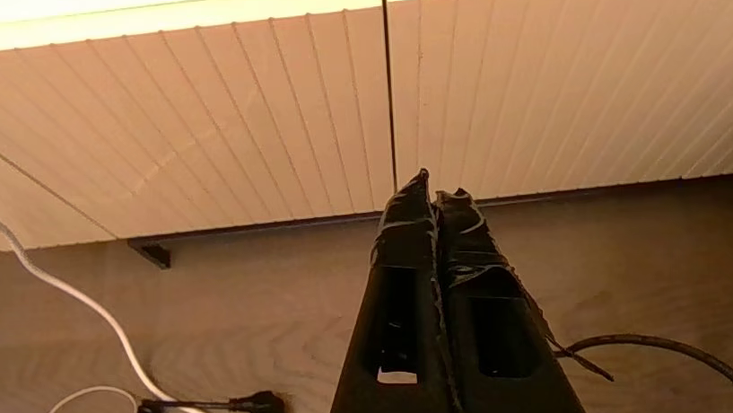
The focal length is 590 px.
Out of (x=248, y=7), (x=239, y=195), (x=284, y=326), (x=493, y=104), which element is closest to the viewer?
(x=248, y=7)

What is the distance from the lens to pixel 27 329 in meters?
0.825

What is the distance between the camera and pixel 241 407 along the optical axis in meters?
0.708

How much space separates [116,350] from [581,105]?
0.669 meters

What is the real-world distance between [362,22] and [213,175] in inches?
8.94

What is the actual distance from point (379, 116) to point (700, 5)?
0.758 ft

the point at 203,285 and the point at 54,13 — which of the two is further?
the point at 203,285

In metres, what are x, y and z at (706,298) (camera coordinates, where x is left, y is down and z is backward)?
(-0.407, 0.110, -0.686)

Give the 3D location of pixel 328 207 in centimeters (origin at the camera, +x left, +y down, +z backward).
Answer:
(4.0, 0.2, -62.8)

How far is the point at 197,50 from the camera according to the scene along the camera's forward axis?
369 millimetres

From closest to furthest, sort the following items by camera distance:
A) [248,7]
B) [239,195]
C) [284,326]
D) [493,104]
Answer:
[248,7]
[493,104]
[239,195]
[284,326]

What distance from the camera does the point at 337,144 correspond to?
1.639ft

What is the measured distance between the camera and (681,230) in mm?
721

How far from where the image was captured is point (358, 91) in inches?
16.91

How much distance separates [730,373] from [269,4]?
61.4 cm

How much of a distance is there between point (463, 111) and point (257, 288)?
1.393 feet

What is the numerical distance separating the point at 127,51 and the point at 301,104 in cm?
12.5

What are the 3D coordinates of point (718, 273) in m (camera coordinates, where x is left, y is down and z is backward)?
(-0.427, 0.081, -0.696)

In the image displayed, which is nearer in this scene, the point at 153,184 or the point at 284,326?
the point at 153,184

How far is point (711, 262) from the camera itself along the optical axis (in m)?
0.702

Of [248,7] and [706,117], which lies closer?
[248,7]

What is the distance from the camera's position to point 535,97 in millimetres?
462

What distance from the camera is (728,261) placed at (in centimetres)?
70.0
